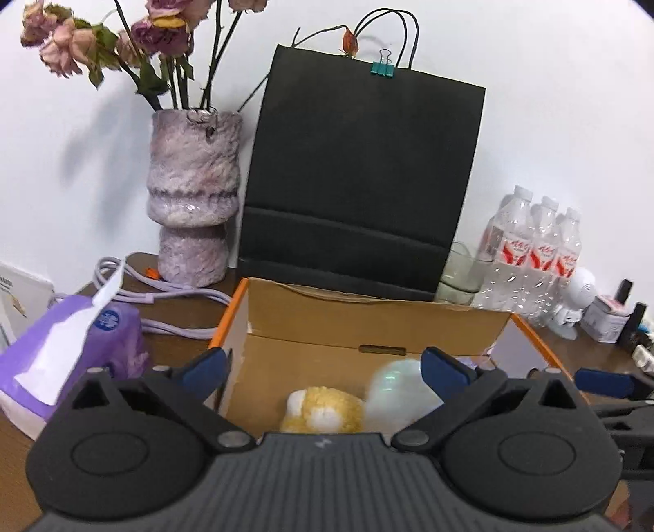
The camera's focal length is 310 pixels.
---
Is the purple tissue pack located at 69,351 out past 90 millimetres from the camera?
yes
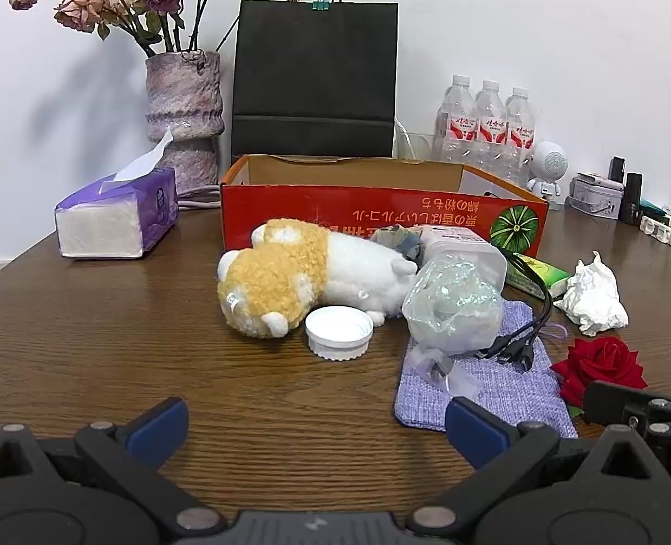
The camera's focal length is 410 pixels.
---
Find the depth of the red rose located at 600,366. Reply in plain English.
From where the picture was taken, the red rose located at 600,366 is about 193 millimetres away.
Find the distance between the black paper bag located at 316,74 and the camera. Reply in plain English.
From where the picture was taken, the black paper bag located at 316,74 is about 589 millimetres away.
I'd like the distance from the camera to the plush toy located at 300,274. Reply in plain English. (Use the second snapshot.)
The image puts the plush toy located at 300,274 at a depth of 251 millimetres.
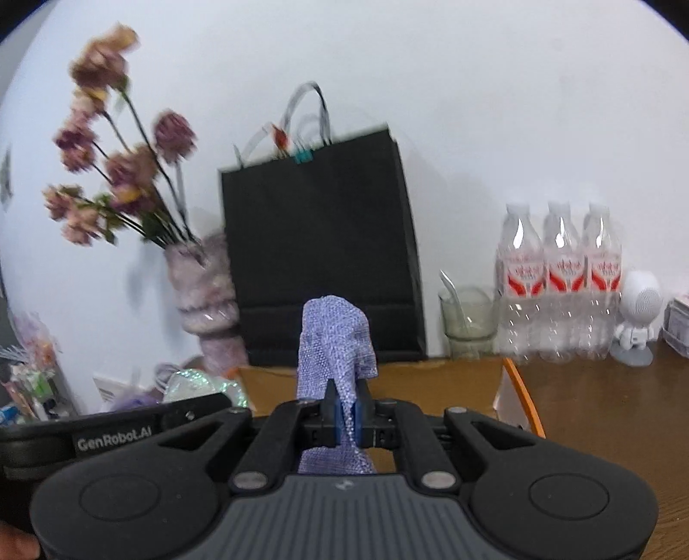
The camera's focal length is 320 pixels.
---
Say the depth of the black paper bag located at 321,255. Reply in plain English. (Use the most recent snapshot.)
The range from the camera to the black paper bag located at 321,255 is 393 millimetres.
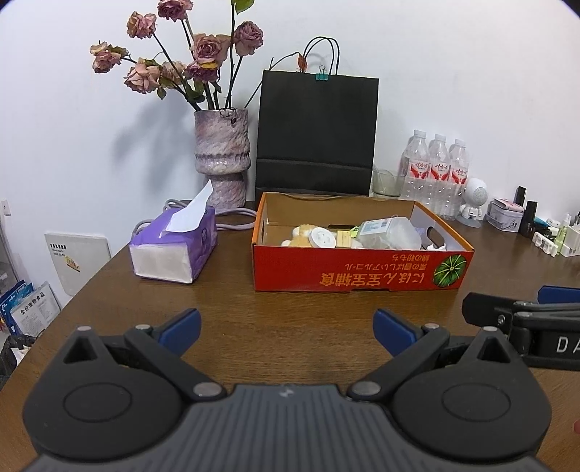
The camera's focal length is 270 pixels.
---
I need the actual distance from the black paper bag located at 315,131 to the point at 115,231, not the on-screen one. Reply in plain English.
The estimated distance from the point at 115,231 to the black paper bag located at 315,131 is 753 millimetres.
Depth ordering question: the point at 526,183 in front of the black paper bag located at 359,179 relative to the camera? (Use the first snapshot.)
no
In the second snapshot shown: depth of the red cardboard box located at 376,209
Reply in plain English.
Along the camera's viewing axis, the red cardboard box located at 376,209 is 375 millimetres out.
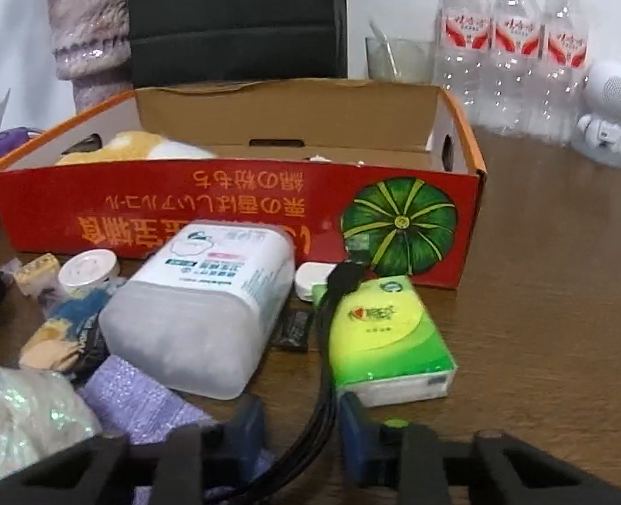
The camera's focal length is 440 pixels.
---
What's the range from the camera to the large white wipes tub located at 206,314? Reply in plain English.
The range from the camera to the large white wipes tub located at 206,314 is 170 millimetres.
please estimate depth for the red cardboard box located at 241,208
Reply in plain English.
From the lens, the red cardboard box located at 241,208 is about 237 millimetres away.
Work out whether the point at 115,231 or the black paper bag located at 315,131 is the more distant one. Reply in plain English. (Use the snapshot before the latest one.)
Depth comparison of the point at 115,231 and the black paper bag located at 315,131: the farther is the point at 115,231.
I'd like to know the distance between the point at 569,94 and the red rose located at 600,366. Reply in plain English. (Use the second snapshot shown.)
Between the point at 569,94 and the red rose located at 600,366, the distance is 774 millimetres.
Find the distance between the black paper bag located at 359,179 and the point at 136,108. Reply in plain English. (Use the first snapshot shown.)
Measured in 3D, the distance from the black paper bag located at 359,179 to the point at 136,108 is 425 millimetres.
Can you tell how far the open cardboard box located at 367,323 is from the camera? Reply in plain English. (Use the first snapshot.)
Along the camera's viewing axis, the open cardboard box located at 367,323 is 337 millimetres out.
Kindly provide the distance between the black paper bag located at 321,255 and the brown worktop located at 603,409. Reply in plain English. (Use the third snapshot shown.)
The Euclidean distance from the black paper bag located at 321,255 to the brown worktop located at 603,409 measures 407 millimetres.
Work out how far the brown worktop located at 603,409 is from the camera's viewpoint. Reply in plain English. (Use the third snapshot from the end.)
The brown worktop located at 603,409 appears at a camera distance of 279 millimetres.
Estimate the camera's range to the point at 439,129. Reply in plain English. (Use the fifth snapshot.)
The depth at the point at 439,129 is 364 millimetres.
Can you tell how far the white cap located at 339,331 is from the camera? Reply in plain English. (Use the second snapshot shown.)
The z-distance from the camera to the white cap located at 339,331 is 241 millimetres.
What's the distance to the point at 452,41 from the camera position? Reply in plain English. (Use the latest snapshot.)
The estimated depth of the point at 452,41 from the camera is 459 millimetres.
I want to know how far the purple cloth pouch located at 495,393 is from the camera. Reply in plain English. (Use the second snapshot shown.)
The estimated depth of the purple cloth pouch located at 495,393 from the camera is 208 millimetres.
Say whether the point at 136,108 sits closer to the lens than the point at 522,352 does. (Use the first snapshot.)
no
